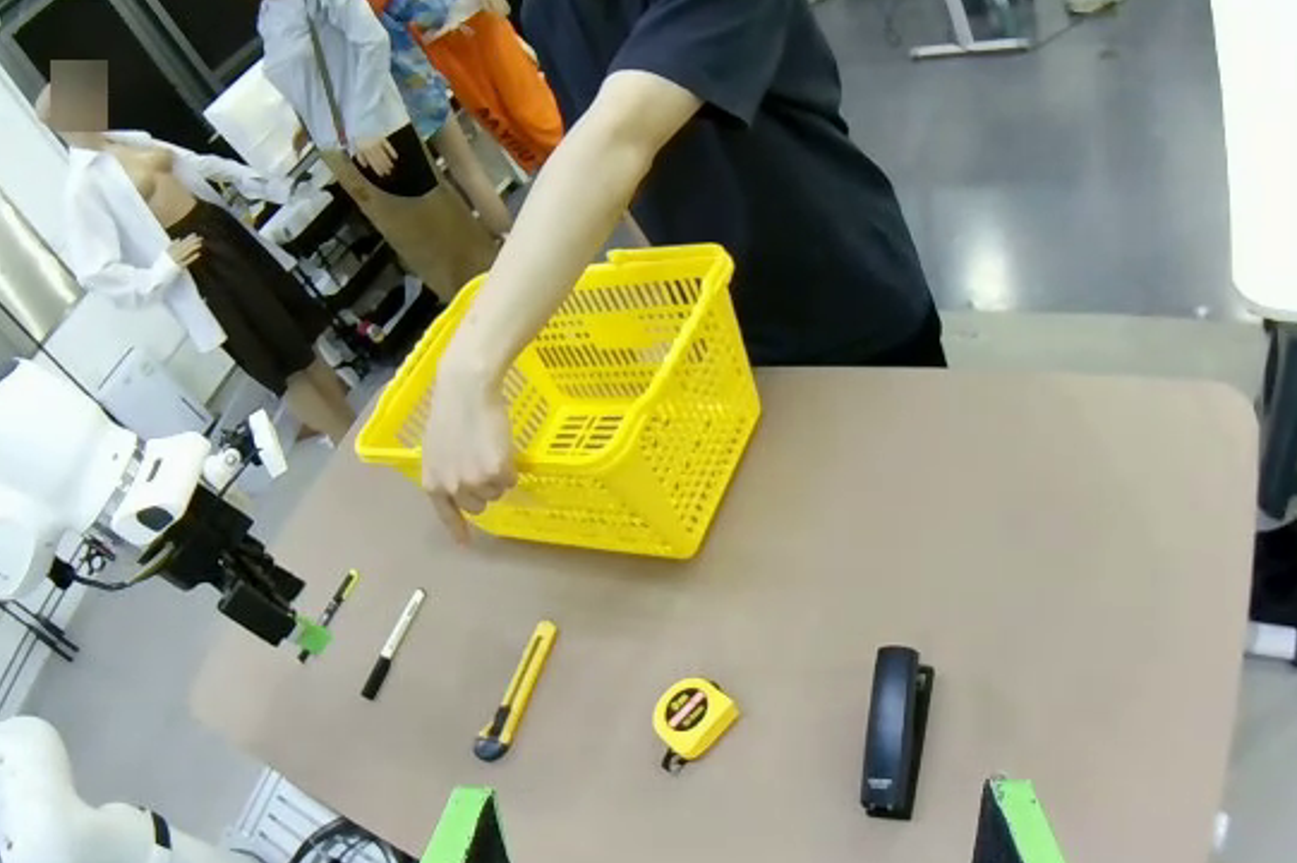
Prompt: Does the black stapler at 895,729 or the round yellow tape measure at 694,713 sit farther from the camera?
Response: The round yellow tape measure

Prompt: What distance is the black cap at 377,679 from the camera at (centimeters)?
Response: 87.5 cm

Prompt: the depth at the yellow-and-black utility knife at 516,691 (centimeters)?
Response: 78.1 cm

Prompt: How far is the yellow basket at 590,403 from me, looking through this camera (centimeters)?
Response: 99.3 cm

